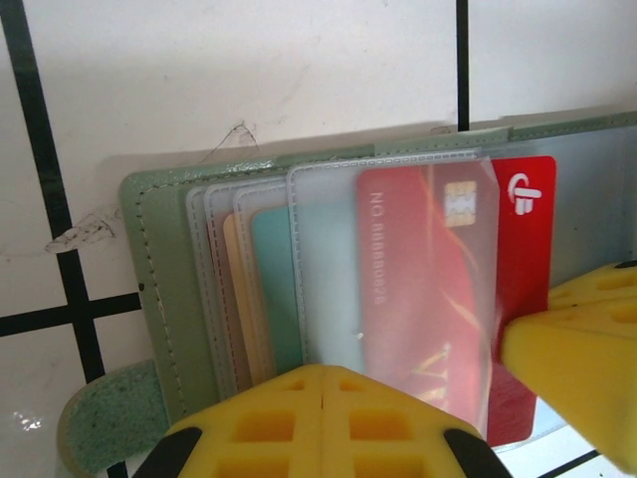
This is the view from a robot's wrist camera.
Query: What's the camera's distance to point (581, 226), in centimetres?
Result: 12.3 cm
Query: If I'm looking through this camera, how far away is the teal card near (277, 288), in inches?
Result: 3.4 in
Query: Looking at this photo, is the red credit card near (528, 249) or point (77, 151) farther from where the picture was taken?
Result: the red credit card near (528, 249)
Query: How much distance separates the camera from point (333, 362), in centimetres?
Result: 9.5 cm
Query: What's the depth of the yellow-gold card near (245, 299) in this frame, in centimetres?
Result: 8.6 cm
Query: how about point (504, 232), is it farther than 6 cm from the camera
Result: yes
